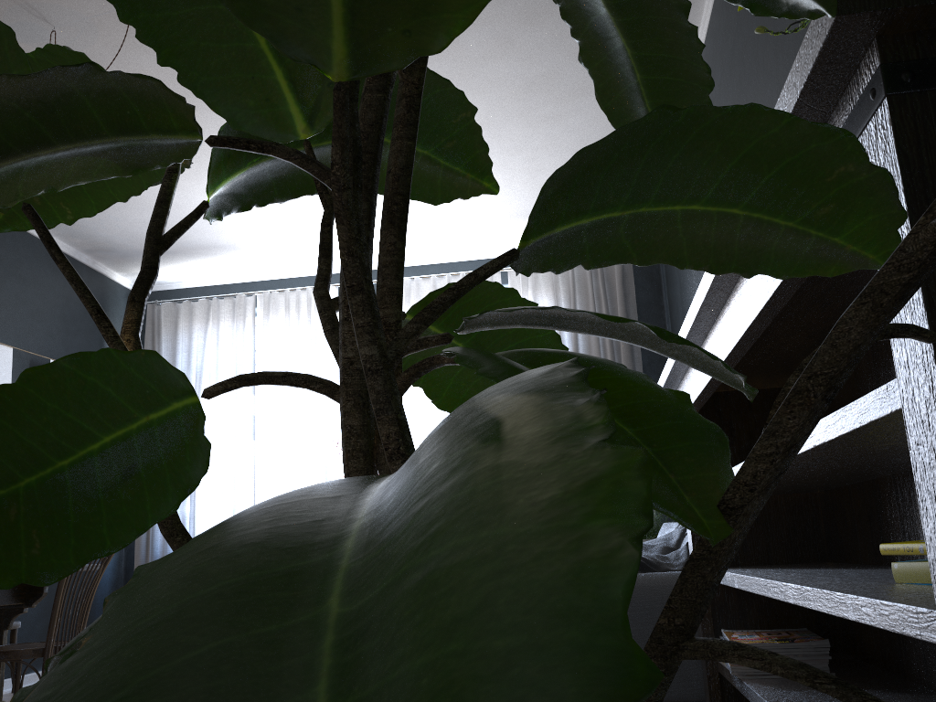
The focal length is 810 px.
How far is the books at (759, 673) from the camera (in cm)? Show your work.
Edges: (727, 669), (829, 670)
True size ≈ 25.6 cm
Size in pixels = √((829 − 727)² + (670 − 669)²) = 102 px
Depth = focal length × true size ÷ size in pixels = 810 × 25.6 ÷ 102 = 203.3 cm
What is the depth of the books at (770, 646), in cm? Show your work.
Edges: (724, 640), (829, 641)
True size ≈ 26.3 cm
Size in pixels = √((829 − 724)² + (641 − 640)²) = 105 px
Depth = focal length × true size ÷ size in pixels = 810 × 26.3 ÷ 105 = 202.9 cm
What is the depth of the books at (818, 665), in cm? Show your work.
Edges: (725, 668), (828, 665)
True size ≈ 26.0 cm
Size in pixels = √((828 − 725)² + (668 − 665)²) = 103 px
Depth = focal length × true size ÷ size in pixels = 810 × 26.0 ÷ 103 = 204.5 cm
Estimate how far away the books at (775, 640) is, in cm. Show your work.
Edges: (724, 638), (828, 640)
True size ≈ 26.3 cm
Size in pixels = √((828 − 724)² + (640 − 638)²) = 104 px
Depth = focal length × true size ÷ size in pixels = 810 × 26.3 ÷ 104 = 204.8 cm
